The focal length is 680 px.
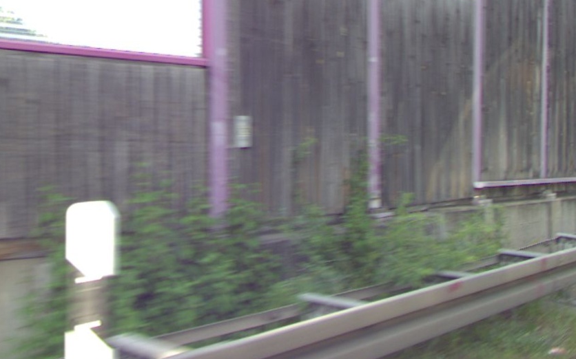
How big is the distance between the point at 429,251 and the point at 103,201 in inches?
143

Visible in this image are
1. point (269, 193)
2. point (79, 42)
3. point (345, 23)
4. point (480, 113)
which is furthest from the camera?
point (480, 113)

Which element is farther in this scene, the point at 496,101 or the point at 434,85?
the point at 496,101

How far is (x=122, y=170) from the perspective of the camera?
170 inches

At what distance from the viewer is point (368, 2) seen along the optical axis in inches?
245

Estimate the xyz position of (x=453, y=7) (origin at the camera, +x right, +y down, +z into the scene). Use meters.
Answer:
(1.63, -1.69, 7.33)

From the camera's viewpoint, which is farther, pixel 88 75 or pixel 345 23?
pixel 345 23

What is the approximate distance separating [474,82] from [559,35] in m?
2.53

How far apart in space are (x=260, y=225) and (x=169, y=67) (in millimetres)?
1357

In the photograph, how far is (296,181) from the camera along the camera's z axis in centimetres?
547

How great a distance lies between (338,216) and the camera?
236 inches

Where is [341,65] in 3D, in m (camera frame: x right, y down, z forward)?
(0.43, -0.92, 5.87)

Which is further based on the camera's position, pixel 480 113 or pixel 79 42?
pixel 480 113

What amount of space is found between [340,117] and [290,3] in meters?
1.09

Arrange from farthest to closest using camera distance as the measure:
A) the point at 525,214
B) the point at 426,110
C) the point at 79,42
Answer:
the point at 525,214
the point at 426,110
the point at 79,42

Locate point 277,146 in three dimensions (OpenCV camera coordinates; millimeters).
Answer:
(-95, -238, 5273)

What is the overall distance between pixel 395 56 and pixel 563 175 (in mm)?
4115

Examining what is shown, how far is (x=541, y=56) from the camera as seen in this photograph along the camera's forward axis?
364 inches

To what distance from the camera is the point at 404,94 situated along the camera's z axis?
6.67 metres

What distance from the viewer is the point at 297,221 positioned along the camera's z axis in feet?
16.2

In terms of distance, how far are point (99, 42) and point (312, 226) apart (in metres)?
2.01

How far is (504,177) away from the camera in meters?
8.27

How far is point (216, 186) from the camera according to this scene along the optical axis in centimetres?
479
